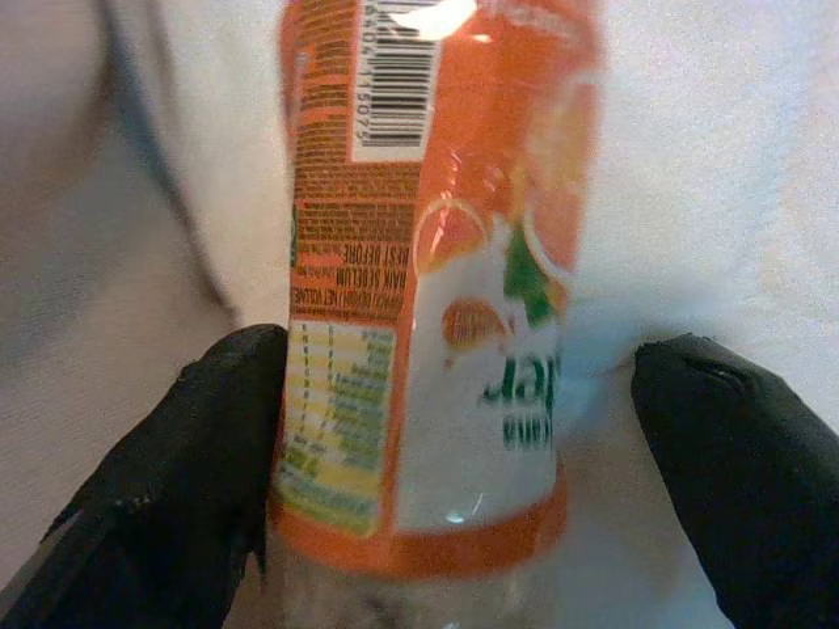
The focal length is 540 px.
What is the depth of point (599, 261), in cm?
9.5
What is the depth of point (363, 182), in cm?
7.1
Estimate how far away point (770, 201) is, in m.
0.089
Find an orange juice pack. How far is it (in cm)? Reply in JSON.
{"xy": [441, 114], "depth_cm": 6.7}
